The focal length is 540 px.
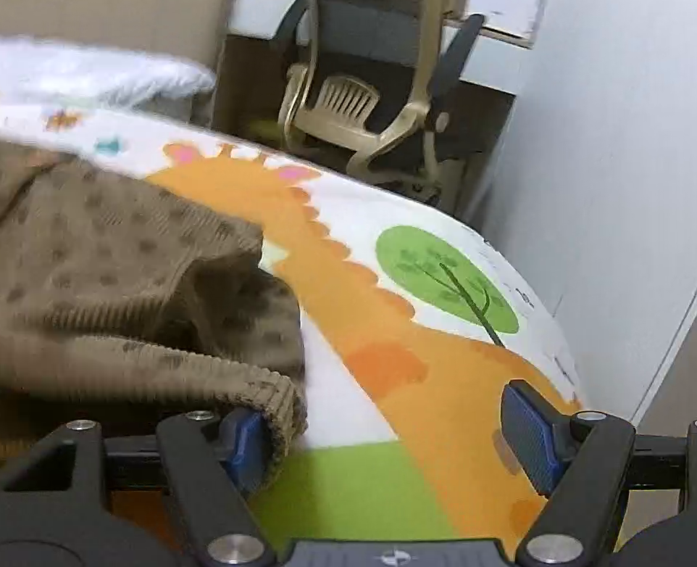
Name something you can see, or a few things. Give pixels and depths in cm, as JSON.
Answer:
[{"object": "white wall", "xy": [679, 99], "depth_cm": 67.5}, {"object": "office chair", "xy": [374, 63], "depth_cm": 141.7}]

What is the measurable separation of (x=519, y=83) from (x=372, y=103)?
0.536 metres

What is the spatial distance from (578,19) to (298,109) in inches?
31.11

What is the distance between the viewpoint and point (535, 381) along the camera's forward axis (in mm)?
364

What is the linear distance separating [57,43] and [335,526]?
1786 mm

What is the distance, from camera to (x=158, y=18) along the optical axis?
1431 mm

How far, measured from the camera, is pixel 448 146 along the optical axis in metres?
1.404

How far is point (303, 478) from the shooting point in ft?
0.718

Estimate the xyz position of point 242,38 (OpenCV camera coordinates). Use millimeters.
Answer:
(-368, -809, 1658)

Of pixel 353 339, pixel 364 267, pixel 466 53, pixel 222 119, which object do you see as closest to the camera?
pixel 353 339

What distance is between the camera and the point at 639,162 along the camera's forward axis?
785mm

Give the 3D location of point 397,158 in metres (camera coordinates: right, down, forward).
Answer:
(0.121, -0.315, 1.337)

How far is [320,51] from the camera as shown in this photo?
1.466 meters

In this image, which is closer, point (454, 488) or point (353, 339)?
point (454, 488)

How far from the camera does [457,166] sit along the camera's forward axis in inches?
72.67

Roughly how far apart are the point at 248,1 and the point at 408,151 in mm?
718

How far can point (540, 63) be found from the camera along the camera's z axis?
4.516 ft

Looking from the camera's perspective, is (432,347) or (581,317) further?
(581,317)
